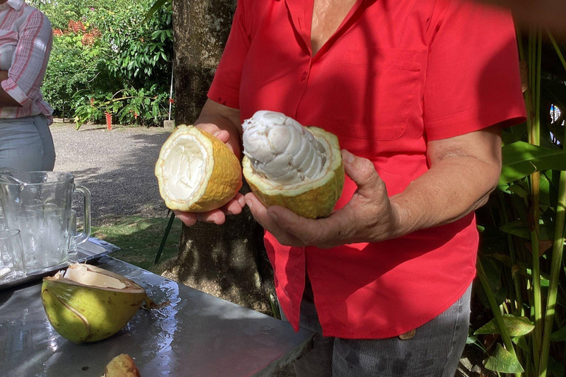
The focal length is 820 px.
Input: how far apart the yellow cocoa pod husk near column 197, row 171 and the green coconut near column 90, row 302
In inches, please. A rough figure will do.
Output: The distance is about 9 in.
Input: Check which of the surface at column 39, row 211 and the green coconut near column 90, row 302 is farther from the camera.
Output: Probably the surface at column 39, row 211.
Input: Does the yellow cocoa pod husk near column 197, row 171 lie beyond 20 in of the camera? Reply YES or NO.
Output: YES
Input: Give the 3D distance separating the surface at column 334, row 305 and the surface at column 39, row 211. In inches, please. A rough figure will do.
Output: Best guess: 21 in.
